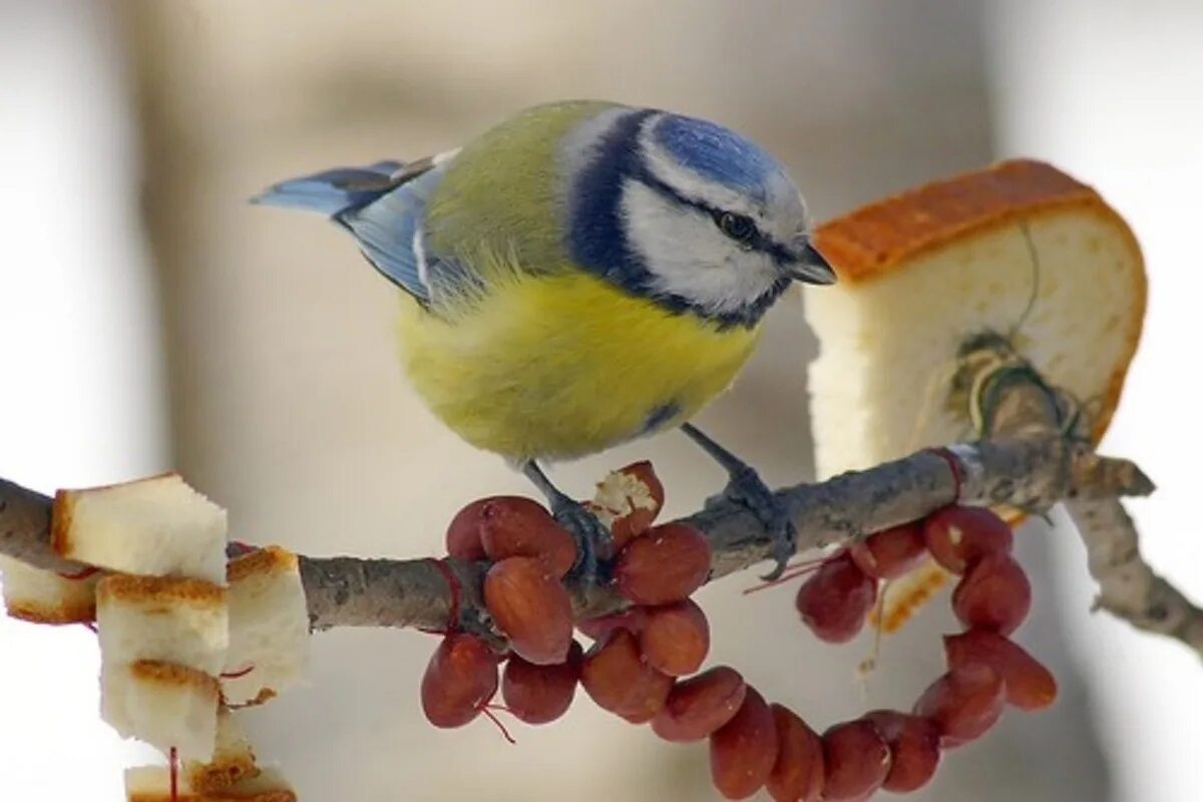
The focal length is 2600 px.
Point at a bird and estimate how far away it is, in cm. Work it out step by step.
Position in the image: (578, 283)
Endpoints: (257, 201), (757, 331)
Apparent size = √((757 − 257)² + (331 − 201)²) = 517 px
Physical size ≈ 9.6 cm
Distance from the camera = focal length × physical size / apparent size = 2600 × 9.6 / 517 = 48.3 cm
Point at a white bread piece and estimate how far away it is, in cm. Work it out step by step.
Position in the image: (963, 296)
Endpoints: (810, 380), (1127, 229)
Apparent size = √((1127 − 810)² + (380 − 229)²) = 351 px
Physical size ≈ 6.9 cm
Distance from the camera = focal length × physical size / apparent size = 2600 × 6.9 / 351 = 51.1 cm
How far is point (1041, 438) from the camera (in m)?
0.491
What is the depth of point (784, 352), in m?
0.661
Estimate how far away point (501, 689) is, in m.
0.416
